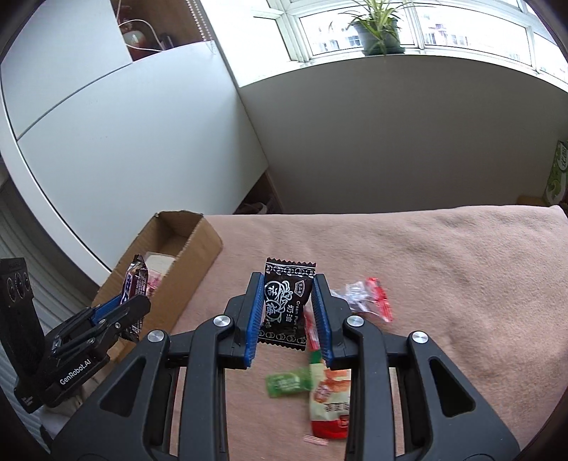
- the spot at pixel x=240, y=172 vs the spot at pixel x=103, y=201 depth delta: 364 mm
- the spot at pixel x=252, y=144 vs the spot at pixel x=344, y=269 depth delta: 474 mm
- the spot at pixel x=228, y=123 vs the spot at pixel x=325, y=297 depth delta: 509 mm
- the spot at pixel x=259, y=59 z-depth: 677 mm
